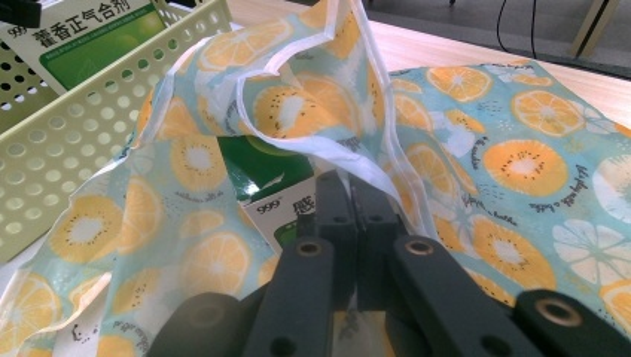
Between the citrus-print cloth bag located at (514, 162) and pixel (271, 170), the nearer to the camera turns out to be pixel (271, 170).
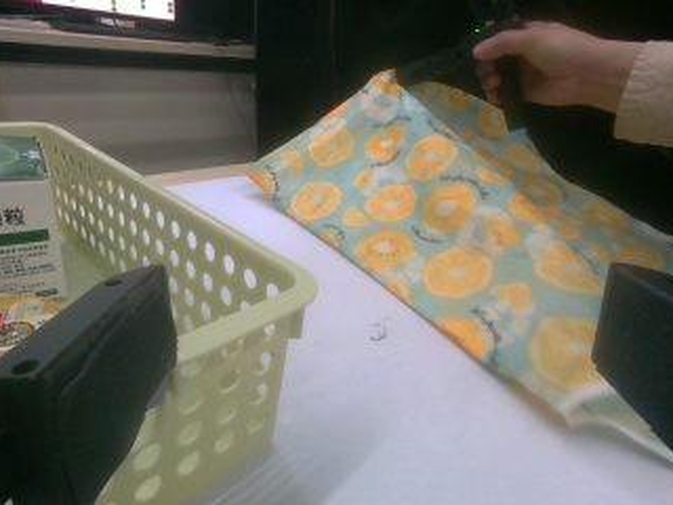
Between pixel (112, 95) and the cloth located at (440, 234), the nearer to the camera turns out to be the cloth located at (440, 234).
